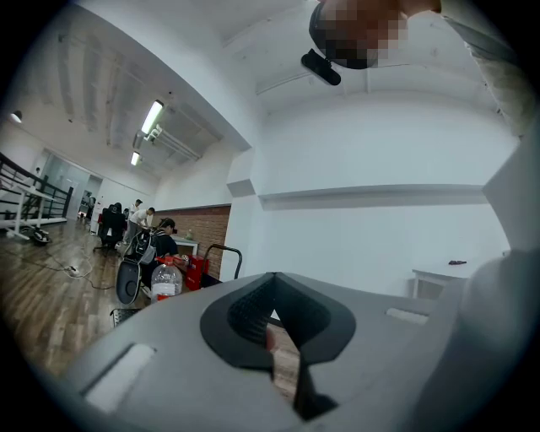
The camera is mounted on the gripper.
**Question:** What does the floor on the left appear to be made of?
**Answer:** Wood or wood-look planks.

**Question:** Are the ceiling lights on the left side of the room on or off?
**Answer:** The ceiling lights are on.

**Question:** How far back is pixel (179, 221) relative to the brick wall @ (198, 232), as seen by the camera? Roughly is fine. Write numbers in words.
**Answer:** nine feet

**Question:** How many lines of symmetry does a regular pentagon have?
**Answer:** A regular pentagon has five lines of symmetry.

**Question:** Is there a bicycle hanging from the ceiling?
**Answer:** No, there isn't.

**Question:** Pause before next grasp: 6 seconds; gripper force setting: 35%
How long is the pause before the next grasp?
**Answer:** 6 seconds.

